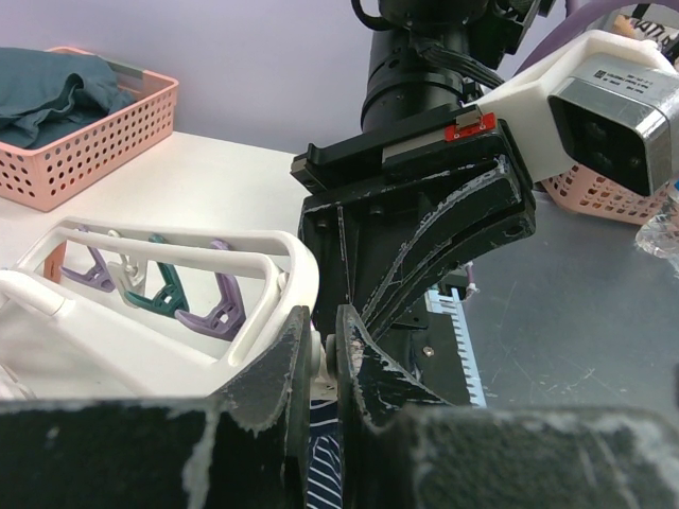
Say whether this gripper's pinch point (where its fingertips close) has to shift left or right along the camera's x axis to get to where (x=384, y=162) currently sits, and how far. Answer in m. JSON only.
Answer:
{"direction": "right", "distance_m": 0.024}

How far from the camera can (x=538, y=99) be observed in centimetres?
17.1

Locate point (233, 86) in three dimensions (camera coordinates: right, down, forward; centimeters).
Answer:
(-17.1, -27.1, 73.4)

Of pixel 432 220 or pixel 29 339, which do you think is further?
pixel 29 339

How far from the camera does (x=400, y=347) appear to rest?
471mm

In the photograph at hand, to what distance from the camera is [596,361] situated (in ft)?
1.68

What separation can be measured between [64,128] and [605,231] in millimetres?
810

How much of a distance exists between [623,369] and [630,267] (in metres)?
0.23

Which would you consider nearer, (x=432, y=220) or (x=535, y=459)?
(x=535, y=459)

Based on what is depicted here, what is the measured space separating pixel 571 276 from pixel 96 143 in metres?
0.65

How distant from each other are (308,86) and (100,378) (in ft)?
1.77

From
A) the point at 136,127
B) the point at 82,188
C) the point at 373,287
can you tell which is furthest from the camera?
the point at 136,127

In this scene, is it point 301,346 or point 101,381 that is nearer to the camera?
point 301,346

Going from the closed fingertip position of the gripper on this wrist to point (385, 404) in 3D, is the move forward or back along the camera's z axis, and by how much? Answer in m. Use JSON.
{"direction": "back", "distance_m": 0.075}

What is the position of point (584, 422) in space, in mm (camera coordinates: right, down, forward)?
(18, 12, 34)

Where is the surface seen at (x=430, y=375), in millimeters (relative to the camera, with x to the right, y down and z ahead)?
(88, 118, 448)

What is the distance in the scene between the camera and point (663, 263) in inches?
28.01

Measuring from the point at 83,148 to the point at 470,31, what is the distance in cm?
47.3

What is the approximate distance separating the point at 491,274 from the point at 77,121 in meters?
0.57

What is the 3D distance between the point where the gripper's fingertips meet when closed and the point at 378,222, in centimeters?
7.4

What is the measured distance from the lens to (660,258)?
72.1cm

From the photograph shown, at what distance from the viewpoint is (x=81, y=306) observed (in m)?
0.23

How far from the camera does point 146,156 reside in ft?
2.16

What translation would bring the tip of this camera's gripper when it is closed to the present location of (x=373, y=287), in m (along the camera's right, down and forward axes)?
(0.020, -0.004, 0.051)

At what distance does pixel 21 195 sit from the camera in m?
0.51

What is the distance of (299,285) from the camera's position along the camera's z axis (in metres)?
0.17

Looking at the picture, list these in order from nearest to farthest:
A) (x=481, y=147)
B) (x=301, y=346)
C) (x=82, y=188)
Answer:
1. (x=301, y=346)
2. (x=481, y=147)
3. (x=82, y=188)
